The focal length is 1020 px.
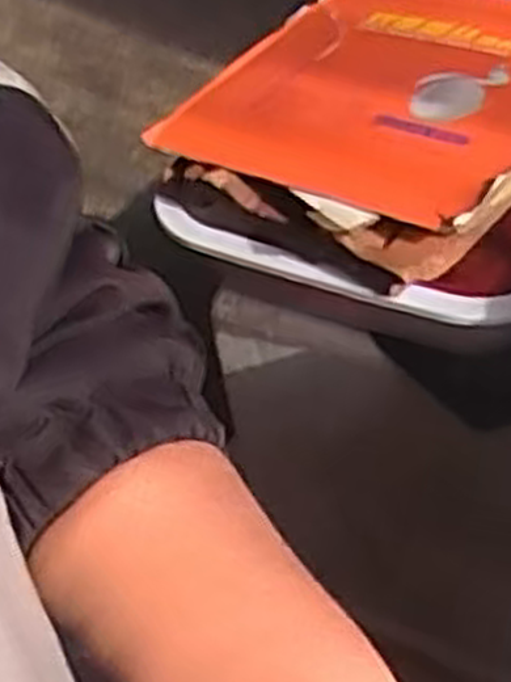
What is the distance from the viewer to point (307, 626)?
26.9 centimetres

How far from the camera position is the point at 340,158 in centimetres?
61.8

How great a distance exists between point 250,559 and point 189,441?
0.148 ft

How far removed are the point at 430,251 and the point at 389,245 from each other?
0.027 metres

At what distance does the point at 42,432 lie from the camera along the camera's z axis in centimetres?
30.5

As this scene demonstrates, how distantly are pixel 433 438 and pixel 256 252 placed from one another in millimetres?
159

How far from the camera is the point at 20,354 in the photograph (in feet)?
0.877

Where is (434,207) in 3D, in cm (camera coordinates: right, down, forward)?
(9.8, -7.3, 55.1)

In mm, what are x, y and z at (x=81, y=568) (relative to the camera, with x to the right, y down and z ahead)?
(-48, 63, 289)

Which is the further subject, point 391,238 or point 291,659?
point 391,238

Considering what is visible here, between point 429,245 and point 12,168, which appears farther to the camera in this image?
point 429,245

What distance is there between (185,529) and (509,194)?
14.12 inches

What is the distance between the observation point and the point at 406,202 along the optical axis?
560mm

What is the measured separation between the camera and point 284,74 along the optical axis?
2.258 ft

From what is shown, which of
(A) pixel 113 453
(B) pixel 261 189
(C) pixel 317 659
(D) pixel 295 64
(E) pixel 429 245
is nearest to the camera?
(C) pixel 317 659

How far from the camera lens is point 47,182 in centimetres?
26.4

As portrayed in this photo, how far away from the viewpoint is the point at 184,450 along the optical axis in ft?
1.012

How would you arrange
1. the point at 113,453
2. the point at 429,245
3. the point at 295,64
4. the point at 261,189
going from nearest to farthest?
1. the point at 113,453
2. the point at 429,245
3. the point at 261,189
4. the point at 295,64

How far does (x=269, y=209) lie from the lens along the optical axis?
0.617m

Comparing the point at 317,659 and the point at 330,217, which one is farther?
the point at 330,217

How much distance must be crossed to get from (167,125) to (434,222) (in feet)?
0.662

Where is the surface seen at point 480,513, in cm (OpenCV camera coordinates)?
(14.0, 10.7, 62.0)

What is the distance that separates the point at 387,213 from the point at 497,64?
0.513 feet
